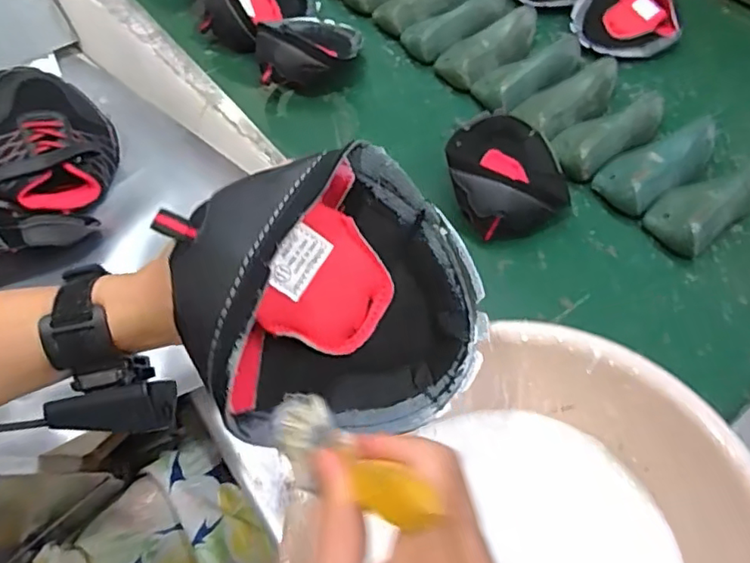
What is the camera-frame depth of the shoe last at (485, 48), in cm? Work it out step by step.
Edges: (436, 74), (537, 14)
Actual size across the line of sight ≈ 17.6 cm
Size in pixels = √((537 - 436)² + (74 - 14)²) = 117 px
Focal length ≈ 570 px
Distance = focal length · actual size / size in pixels = 570 · 17.6 / 117 = 85.7 cm
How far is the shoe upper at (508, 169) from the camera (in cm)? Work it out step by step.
Edges: (474, 118), (533, 232)
Actual size across the line of sight ≈ 15.7 cm
Size in pixels = √((533 - 474)² + (232 - 118)²) = 128 px
Distance = focal length · actual size / size in pixels = 570 · 15.7 / 128 = 69.9 cm
